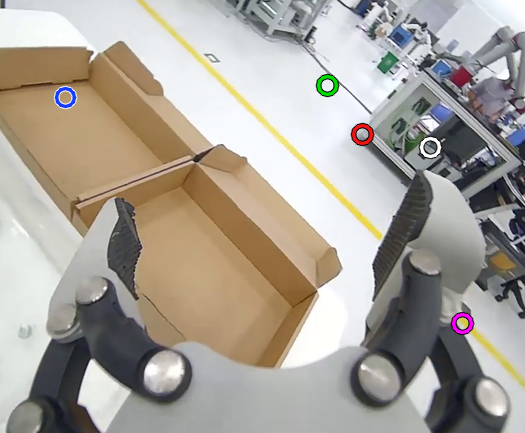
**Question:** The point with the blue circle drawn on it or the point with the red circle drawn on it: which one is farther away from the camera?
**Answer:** My answer is the point with the red circle drawn on it.

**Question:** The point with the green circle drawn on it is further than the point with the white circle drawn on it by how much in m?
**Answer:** The point with the green circle drawn on it is 0.82 m farther back.

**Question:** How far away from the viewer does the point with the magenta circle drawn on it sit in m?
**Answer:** I'd estimate 2.08 m.

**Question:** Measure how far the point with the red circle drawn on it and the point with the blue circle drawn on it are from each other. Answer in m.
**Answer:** About 2.94 m, straight-line.

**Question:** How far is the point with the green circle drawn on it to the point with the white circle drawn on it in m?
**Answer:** I'd say 1.57 m.

